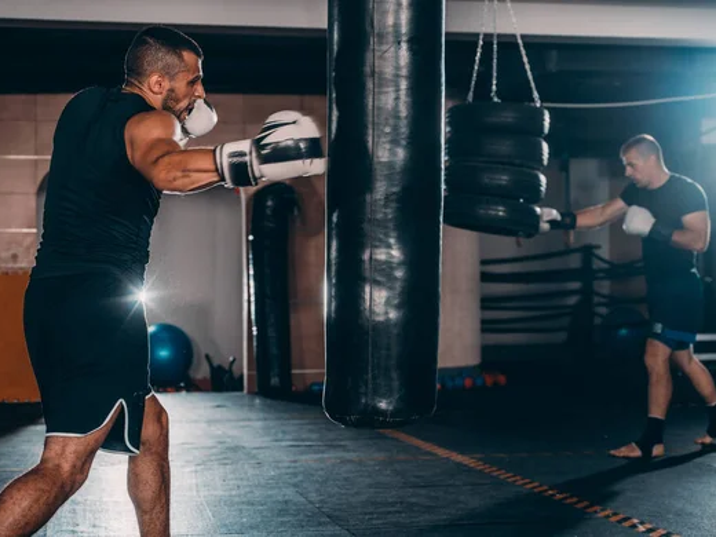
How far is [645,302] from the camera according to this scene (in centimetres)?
1247

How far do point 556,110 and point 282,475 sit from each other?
25.7 feet

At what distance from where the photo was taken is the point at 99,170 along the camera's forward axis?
251cm

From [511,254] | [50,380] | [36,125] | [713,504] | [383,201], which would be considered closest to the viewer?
[50,380]

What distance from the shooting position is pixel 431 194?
10.7ft

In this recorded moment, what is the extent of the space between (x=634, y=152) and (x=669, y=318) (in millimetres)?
883

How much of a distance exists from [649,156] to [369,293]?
2.60m

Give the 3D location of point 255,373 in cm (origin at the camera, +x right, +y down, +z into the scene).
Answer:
(-95, 98, 932)

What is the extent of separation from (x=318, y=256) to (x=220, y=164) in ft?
22.6

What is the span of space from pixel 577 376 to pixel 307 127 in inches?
315

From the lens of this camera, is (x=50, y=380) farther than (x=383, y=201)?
No

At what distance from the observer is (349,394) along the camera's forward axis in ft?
10.6

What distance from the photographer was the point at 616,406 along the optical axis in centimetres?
751

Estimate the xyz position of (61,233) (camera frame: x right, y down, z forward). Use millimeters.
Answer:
(-755, -89, 2553)

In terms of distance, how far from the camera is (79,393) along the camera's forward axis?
2426mm

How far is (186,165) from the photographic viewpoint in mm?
2430

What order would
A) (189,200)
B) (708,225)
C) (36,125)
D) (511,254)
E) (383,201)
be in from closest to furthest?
(383,201) → (708,225) → (36,125) → (189,200) → (511,254)

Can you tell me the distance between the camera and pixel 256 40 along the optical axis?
8.42 metres

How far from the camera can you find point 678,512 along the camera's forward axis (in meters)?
3.71

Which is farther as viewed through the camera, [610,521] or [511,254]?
[511,254]

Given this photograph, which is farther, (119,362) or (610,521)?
(610,521)

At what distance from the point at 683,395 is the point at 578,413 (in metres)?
1.79

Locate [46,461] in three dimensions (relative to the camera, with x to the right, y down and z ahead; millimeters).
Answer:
(-741, 459, 2383)
